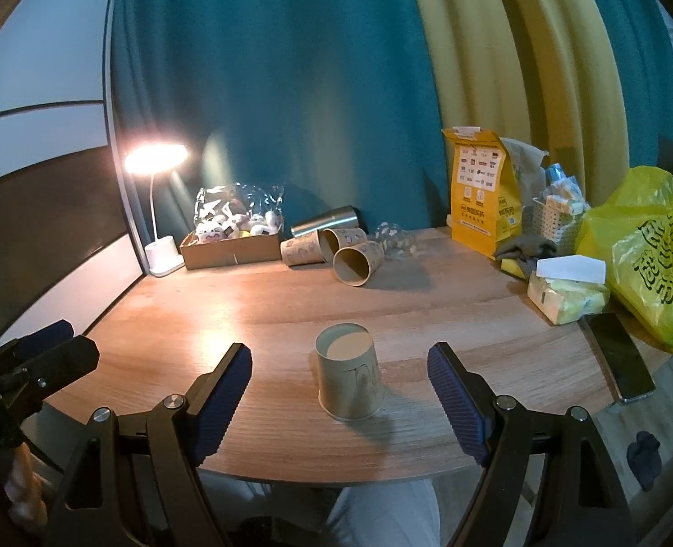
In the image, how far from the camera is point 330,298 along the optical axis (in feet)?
1.611

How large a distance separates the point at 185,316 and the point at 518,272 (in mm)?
637

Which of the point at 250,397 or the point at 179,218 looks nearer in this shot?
the point at 250,397

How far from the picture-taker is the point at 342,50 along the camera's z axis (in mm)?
523

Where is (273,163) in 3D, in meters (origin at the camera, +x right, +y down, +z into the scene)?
(-0.165, -0.288, 0.676)

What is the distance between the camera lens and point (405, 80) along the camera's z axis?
567 millimetres

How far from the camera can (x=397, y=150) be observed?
0.656 m

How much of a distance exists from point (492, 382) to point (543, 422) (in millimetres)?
259

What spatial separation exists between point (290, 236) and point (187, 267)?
291 mm

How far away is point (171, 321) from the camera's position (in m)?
0.464

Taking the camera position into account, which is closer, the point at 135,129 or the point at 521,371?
the point at 521,371

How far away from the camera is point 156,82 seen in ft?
1.652

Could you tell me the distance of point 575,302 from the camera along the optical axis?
30.0cm

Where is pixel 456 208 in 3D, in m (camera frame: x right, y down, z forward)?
(0.281, -0.152, 0.600)

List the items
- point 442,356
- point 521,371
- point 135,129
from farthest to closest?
point 135,129
point 521,371
point 442,356

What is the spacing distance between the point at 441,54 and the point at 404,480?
842 mm

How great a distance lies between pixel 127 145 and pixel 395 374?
828mm

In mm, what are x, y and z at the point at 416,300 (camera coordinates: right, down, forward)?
(133, 45, 450)

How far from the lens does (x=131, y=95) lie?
1.565 ft

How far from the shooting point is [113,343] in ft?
1.326

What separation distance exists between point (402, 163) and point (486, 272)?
0.359 meters

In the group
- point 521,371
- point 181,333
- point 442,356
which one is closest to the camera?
point 442,356

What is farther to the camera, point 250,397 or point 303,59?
point 303,59
